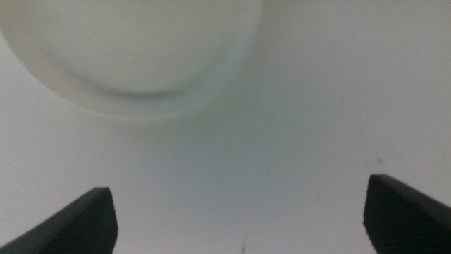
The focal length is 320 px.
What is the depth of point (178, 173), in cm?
24.5
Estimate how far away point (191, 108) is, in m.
0.244
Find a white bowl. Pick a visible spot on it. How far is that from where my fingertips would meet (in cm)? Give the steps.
Where the fingertips would meet: at (239, 205), depth: about 11.9 cm
White bowl: at (137, 58), depth: about 23.9 cm
Forward = object depth - fingertip depth = 23.9 - 11.9 = 12.0 cm
Right of the fingertips: about -7.2 cm
Down from the fingertips: about -8.1 cm
Total distance = sqrt(forward^2 + right^2 + down^2) = sqrt(12.0^2 + (-7.2)^2 + (-8.1)^2) = 16.2 cm
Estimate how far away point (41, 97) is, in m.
0.234
